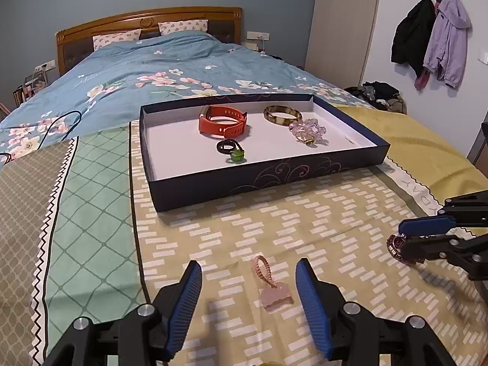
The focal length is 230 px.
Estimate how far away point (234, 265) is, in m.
0.16
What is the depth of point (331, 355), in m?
0.06
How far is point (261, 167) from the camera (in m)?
0.20
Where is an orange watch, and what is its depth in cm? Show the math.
Pixel: (230, 130)
Endpoints: (199, 116), (245, 126)
Apparent size = sqrt((245 - 199)**2 + (126 - 116)**2) = 47 px
Real size ~ 5.9 cm
Distance = focal length * real size / apparent size = 230 * 5.9 / 47 = 28.9 cm
